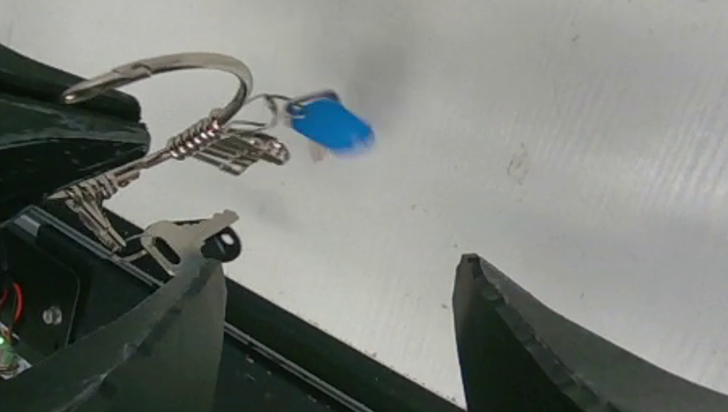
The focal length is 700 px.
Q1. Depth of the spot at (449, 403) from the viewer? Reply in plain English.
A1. 13.1in.

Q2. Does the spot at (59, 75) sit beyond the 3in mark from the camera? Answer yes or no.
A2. Yes

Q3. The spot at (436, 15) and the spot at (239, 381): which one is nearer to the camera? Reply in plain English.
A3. I'd say the spot at (436, 15).

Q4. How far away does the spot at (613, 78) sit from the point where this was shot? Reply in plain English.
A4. Close to 11.5in.

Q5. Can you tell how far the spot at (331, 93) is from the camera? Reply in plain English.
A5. About 14.1in.

